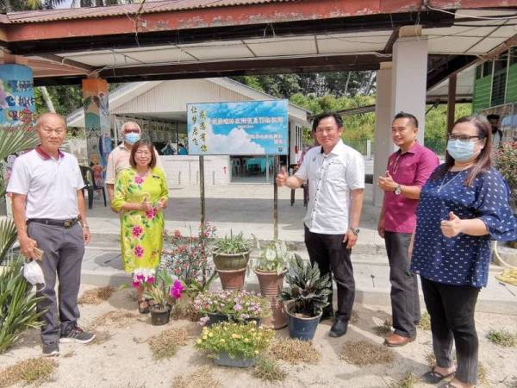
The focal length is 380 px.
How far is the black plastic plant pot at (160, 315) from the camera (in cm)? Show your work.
Endpoints: (150, 315), (170, 315)
Real span ≈ 17.6 cm
Span in pixels = 170 − 150 = 20 px
Depth = focal length × real span ÷ span in pixels = 380 × 17.6 ÷ 20 = 334.4 cm
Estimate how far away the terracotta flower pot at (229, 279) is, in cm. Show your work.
Endpoints: (216, 270), (246, 270)
Real span ≈ 26.2 cm
Span in pixels = 246 − 216 = 30 px
Depth = focal length × real span ÷ span in pixels = 380 × 26.2 ÷ 30 = 331.9 cm
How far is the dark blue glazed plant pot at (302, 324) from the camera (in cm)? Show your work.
Endpoints: (287, 316), (321, 316)
Real span ≈ 26.5 cm
Span in pixels = 321 − 287 = 34 px
Depth = focal length × real span ÷ span in pixels = 380 × 26.5 ÷ 34 = 296.2 cm
